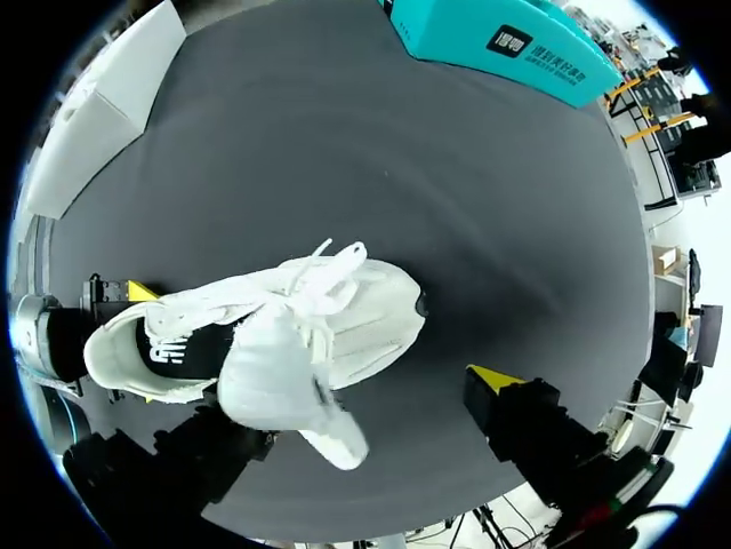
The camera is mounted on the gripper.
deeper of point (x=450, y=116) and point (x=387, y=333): point (x=450, y=116)
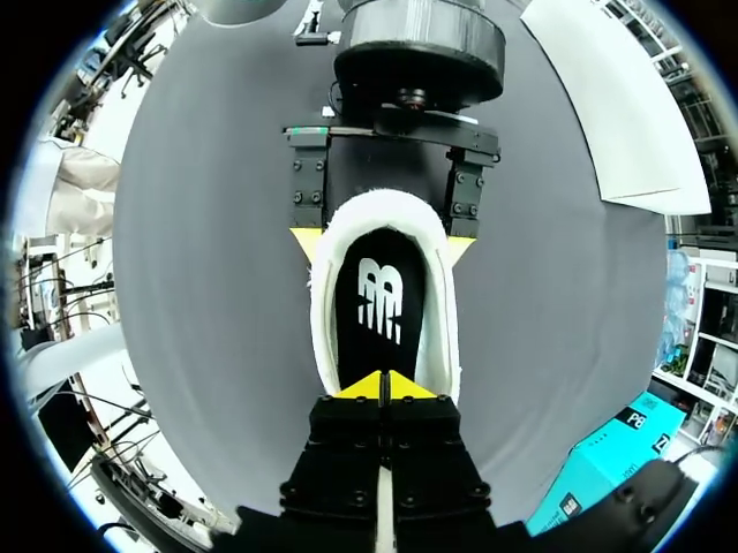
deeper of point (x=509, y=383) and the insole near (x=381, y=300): point (x=509, y=383)
